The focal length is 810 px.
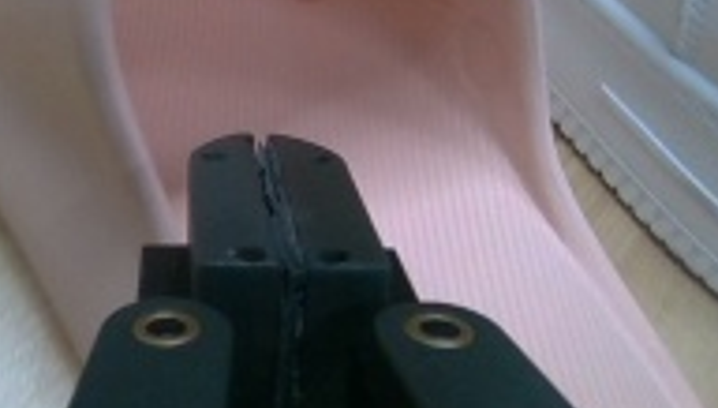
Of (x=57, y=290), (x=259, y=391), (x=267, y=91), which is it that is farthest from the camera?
(x=267, y=91)

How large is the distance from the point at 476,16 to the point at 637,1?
0.151 feet

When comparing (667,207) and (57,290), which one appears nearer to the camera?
(57,290)

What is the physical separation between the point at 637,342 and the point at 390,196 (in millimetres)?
49

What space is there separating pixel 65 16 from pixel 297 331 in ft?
0.178

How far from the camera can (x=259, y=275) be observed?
0.080 m

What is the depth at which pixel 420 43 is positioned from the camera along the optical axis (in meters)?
0.172

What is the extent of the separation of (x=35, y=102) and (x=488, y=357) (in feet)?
0.272

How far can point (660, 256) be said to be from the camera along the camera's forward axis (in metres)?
0.204

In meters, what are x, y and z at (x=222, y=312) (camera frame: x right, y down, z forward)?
(-0.014, 0.011, 0.080)

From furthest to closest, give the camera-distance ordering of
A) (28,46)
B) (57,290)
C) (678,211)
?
(678,211) > (57,290) > (28,46)

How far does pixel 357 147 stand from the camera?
161 mm

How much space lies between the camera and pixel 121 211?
115mm

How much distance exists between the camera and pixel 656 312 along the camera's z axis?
19.4cm

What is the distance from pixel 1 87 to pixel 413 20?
8.4 centimetres

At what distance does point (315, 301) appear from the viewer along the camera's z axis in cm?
8.2

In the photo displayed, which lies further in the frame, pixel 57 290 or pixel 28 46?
pixel 57 290

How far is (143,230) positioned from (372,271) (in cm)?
4.3

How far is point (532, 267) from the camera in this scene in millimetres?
151

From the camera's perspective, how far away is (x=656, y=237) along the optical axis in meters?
0.206

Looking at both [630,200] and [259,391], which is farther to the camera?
[630,200]

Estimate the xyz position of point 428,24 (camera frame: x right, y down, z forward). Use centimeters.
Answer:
(1.3, -3.6, 16.9)

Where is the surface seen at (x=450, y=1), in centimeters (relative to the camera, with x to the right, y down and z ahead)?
(1.6, -3.8, 16.1)
